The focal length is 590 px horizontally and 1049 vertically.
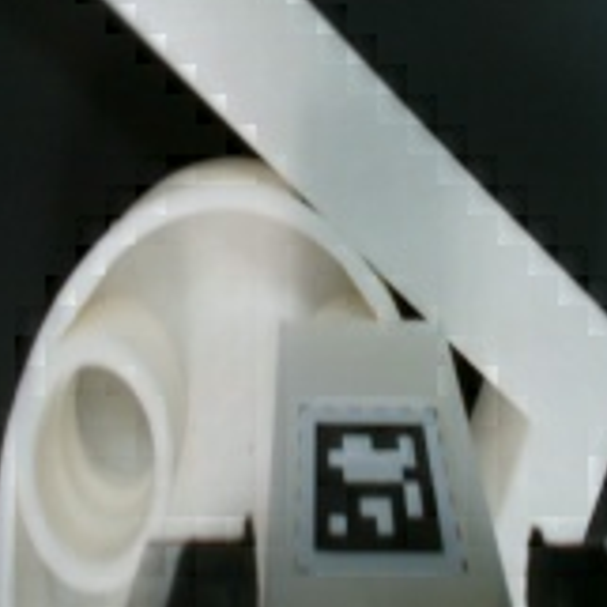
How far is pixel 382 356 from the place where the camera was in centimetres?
9.7

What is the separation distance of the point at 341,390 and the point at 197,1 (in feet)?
0.196

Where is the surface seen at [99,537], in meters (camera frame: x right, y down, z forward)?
(-0.047, 0.030, 0.144)

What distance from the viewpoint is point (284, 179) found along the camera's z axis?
0.129 metres

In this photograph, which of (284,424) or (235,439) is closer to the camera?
(284,424)

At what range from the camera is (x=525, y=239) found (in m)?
0.131

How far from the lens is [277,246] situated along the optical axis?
0.494 ft

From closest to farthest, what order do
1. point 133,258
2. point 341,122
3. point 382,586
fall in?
point 382,586 → point 341,122 → point 133,258

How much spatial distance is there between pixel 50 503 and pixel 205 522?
0.038m

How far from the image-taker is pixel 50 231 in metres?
0.159

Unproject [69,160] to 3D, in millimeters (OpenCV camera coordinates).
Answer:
(-59, -21, 157)

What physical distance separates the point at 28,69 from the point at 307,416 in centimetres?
10.3

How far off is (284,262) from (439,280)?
4.0 cm

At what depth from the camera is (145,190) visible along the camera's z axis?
0.518 feet

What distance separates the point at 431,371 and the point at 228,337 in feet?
0.240

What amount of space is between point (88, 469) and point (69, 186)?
0.134 feet

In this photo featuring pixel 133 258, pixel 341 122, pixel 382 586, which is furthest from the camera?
pixel 133 258

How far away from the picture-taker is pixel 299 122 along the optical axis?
12.7 cm

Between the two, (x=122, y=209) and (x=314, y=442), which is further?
(x=122, y=209)

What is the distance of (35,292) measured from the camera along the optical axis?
161mm

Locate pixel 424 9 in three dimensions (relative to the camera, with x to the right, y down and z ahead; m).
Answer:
(0.032, -0.043, 0.153)

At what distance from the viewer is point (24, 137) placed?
0.156 m
